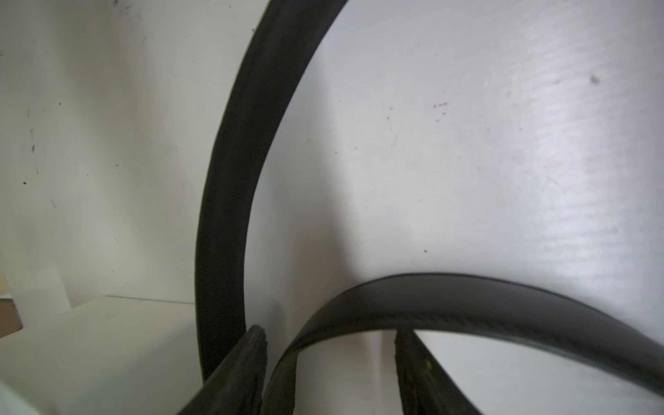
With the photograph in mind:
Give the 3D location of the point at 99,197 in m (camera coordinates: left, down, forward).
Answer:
(0.187, -0.007, 0.187)

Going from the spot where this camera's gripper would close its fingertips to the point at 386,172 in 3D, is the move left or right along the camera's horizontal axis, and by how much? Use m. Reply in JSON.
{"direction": "right", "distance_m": 0.024}

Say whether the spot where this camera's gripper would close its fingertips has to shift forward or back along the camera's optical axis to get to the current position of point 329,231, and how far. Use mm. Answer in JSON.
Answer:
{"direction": "forward", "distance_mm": 21}

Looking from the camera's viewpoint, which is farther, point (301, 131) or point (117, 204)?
point (117, 204)

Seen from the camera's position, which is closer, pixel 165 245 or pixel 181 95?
pixel 181 95

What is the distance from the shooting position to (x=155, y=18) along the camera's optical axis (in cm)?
13.2

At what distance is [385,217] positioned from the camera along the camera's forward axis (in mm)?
104

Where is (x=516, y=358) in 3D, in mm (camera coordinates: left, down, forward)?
(-77, 59, 95)

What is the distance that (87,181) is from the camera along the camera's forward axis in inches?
7.44

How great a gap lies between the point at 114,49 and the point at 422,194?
20.5 cm

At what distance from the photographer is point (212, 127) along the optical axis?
131mm

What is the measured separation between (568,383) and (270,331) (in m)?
0.14

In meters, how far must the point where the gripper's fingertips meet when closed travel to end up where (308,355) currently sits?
0.05

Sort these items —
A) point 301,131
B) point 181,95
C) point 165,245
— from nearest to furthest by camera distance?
point 301,131 → point 181,95 → point 165,245

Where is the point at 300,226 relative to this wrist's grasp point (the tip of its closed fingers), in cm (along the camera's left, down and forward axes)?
(1.6, -4.0, 2.7)

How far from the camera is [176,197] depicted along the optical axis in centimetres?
15.3

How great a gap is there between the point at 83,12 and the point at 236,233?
0.572 feet

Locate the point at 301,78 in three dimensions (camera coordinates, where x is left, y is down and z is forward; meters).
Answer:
(0.014, -0.055, 0.107)

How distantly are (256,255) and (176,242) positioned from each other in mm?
67

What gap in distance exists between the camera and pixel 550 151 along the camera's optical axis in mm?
79

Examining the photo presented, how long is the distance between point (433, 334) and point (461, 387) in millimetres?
26

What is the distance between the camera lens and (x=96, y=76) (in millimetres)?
160

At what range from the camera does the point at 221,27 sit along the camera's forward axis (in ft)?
0.38

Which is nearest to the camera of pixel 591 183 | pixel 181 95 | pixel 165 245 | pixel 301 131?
pixel 591 183

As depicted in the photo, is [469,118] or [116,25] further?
[116,25]

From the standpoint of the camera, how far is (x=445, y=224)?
3.76 inches

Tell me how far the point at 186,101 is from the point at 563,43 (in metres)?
0.17
